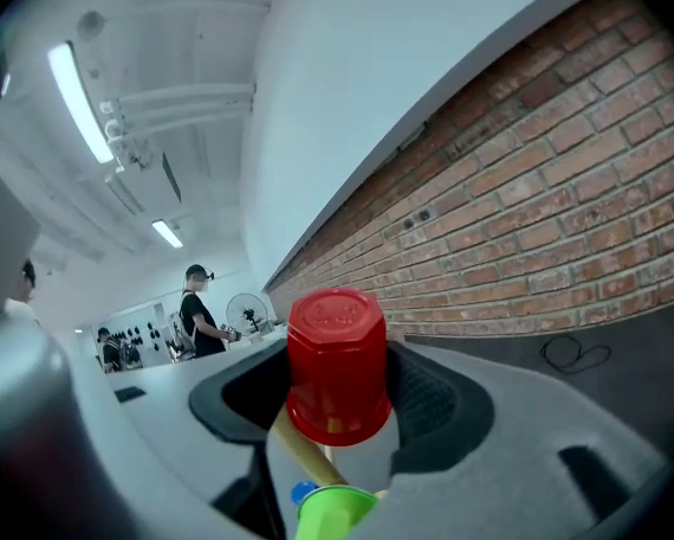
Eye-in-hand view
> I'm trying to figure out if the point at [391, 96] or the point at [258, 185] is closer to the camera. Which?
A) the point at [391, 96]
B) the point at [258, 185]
A)
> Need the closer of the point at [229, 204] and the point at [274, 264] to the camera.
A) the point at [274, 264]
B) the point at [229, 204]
A)
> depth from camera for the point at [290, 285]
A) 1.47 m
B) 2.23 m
B)
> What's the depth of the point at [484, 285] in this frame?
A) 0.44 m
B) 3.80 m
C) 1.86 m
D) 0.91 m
A)
